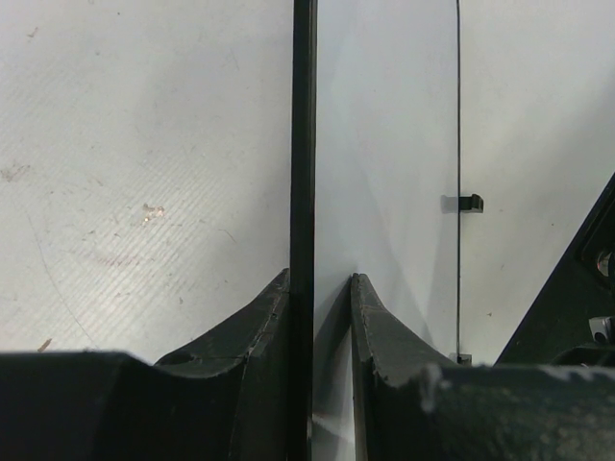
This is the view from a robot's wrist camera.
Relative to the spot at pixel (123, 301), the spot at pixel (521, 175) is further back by 8.6 cm.
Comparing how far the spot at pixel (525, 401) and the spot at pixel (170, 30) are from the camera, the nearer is the spot at pixel (525, 401).
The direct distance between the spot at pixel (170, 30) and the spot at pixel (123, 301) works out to 21.6 cm.
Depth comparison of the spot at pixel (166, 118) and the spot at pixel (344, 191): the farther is the spot at pixel (166, 118).
